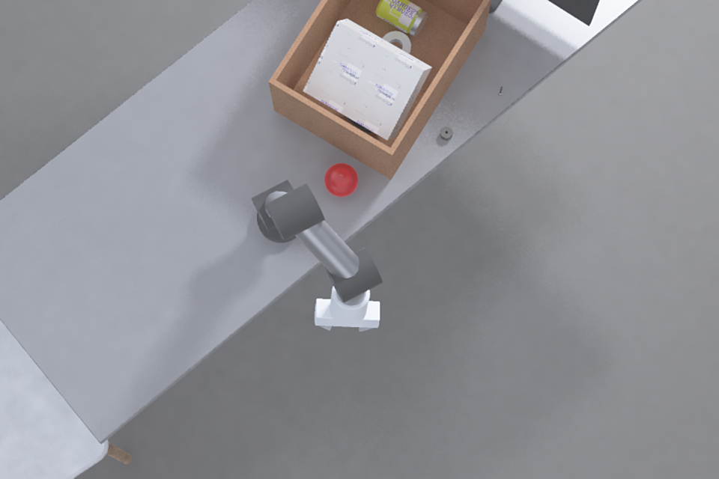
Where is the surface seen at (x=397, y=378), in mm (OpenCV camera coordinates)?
(99, 365, 4582)

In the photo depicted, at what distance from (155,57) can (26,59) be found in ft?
1.155

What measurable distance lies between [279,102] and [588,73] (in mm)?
1302

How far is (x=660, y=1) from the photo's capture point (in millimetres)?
4783

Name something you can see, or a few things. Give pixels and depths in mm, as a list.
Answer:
- jar (402,15): 3796 mm

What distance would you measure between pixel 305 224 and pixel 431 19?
2.795 ft

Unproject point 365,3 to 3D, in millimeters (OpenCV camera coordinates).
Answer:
(12, -524, 3867)

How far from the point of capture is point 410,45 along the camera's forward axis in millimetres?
3827

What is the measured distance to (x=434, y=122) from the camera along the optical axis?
3814mm

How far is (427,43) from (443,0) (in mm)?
107

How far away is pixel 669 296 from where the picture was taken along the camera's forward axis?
4621mm

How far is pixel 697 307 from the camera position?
4.614 meters

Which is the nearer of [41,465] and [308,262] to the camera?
[308,262]

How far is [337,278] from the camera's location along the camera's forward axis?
3.312 m

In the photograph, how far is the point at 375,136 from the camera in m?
3.806

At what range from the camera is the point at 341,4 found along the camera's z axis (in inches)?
149.24

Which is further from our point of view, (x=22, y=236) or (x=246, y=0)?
(x=246, y=0)

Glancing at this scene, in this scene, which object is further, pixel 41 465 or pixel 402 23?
pixel 41 465
